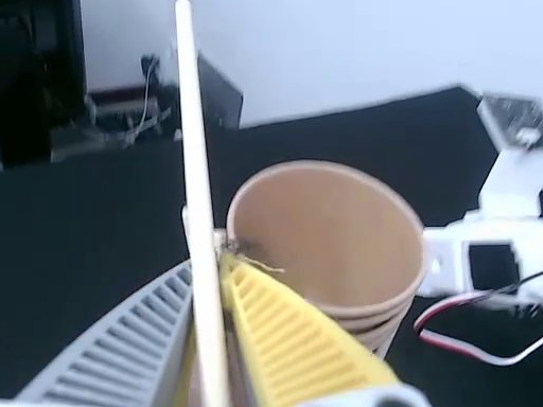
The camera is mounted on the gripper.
[request] Depth-wise, the spot at x=490, y=333 or the spot at x=275, y=53: which comes first? Format: JSON
[reply] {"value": "spot at x=490, y=333"}
[request] Depth-wise, the spot at x=457, y=379 or the spot at x=533, y=114: which comes first? Format: JSON
[reply] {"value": "spot at x=533, y=114"}
[request] Depth-wise, the spot at x=331, y=137 or the spot at x=120, y=63: which comes first? Format: JSON
[reply] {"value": "spot at x=331, y=137"}
[request] Let me know the depth of the spot at x=63, y=305. I need it in inches. Format: JSON
[reply] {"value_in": 14.1}
[request] Can you measure the spot at x=275, y=53 to the spot at x=331, y=137 (inches)? Format: JSON
[reply] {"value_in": 20.1}
[request] If you stretched a string from the spot at x=533, y=114 straight to the spot at x=490, y=333, how long would it be (inches)? Format: JSON
[reply] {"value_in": 8.7}
[request] Determine the distance from the spot at x=120, y=63 to the spot at x=457, y=379. I need it in inches. Format: JSON
[reply] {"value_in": 53.9}
